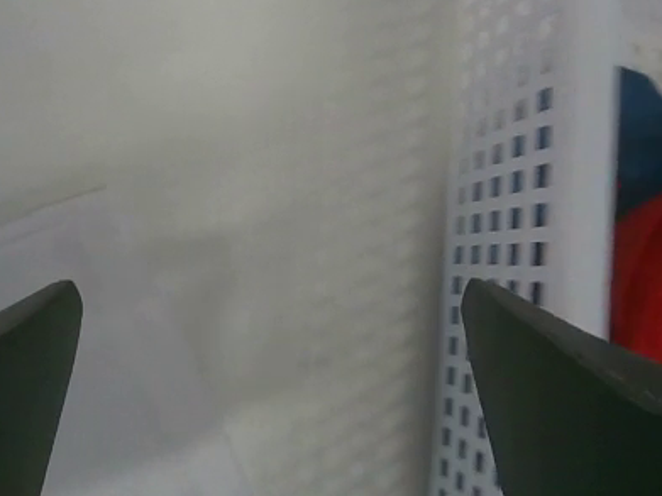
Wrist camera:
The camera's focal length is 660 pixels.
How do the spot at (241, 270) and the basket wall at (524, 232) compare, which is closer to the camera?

The basket wall at (524, 232), by the look of it.

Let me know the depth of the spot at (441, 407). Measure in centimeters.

It's roughly 25.4 centimeters from the lens.

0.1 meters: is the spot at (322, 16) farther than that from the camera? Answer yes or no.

Yes.

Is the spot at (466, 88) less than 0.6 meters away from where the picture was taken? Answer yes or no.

Yes.

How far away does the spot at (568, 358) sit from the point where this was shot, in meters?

The depth is 0.102 meters.

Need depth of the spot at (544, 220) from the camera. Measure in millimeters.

Looks like 172 millimeters.

